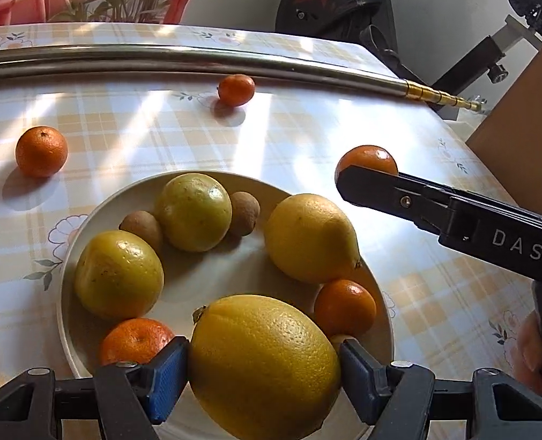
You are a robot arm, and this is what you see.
Straight-line distance, the cream plate at x=72, y=295 to the large lemon at x=265, y=370: 12 cm.
Ranking the cream plate at x=72, y=295 and the large lemon at x=265, y=370 by depth, the farther comes out as the cream plate.
The distance between the camera and point x=475, y=323 comes out to 32 cm.
Between point x=72, y=32 and point x=293, y=301, the one closer to the camera is point x=293, y=301.
Looking through the camera, point x=436, y=397 is about 9 cm away.
The range from the camera to point x=206, y=336 is 13 cm.
From the look of it, point x=239, y=38 is 52 cm from the camera.
The distance between the lens and point x=95, y=104 is 32 cm.
